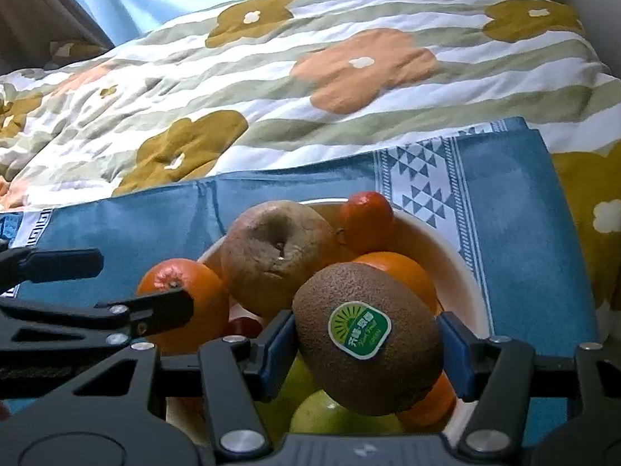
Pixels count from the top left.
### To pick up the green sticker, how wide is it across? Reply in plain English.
Maybe 0.019 meters.

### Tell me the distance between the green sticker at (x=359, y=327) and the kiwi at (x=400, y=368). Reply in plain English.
Straight line: 0.017 meters.

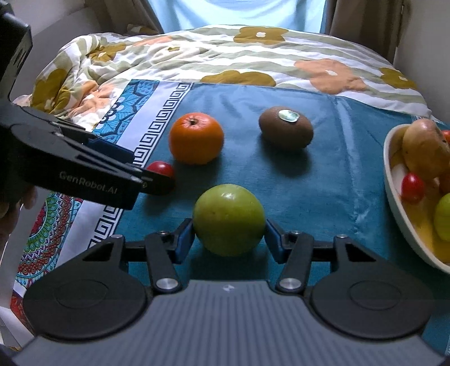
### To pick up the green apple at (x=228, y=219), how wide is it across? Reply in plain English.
Maybe 0.044 meters.

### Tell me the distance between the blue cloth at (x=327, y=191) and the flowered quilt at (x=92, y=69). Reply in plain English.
Straight line: 1.088 meters.

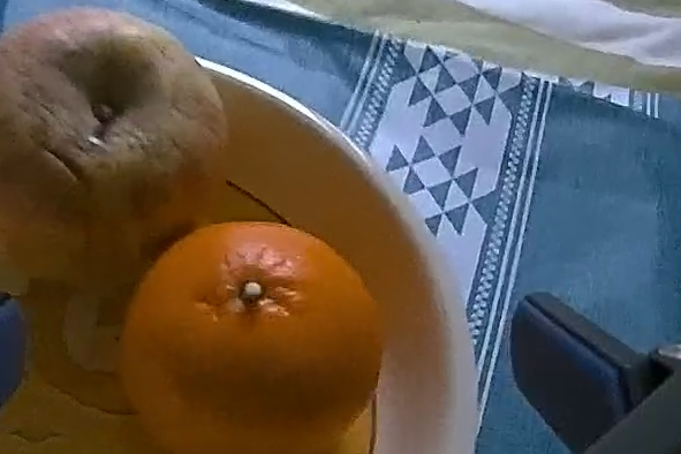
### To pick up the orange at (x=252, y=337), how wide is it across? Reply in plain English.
Maybe 0.059 meters.

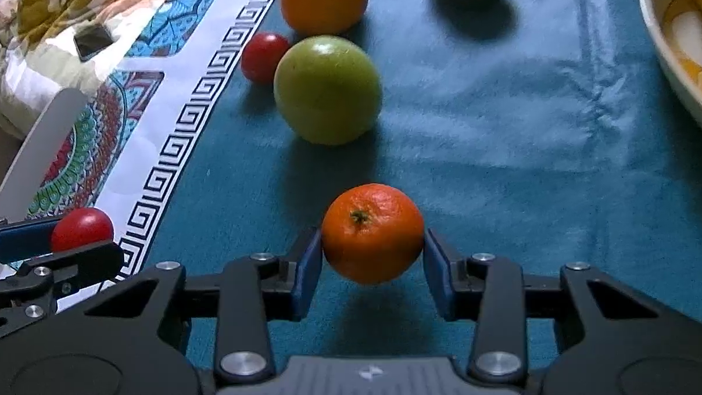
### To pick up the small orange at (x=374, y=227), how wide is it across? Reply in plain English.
Maybe 0.033 meters.

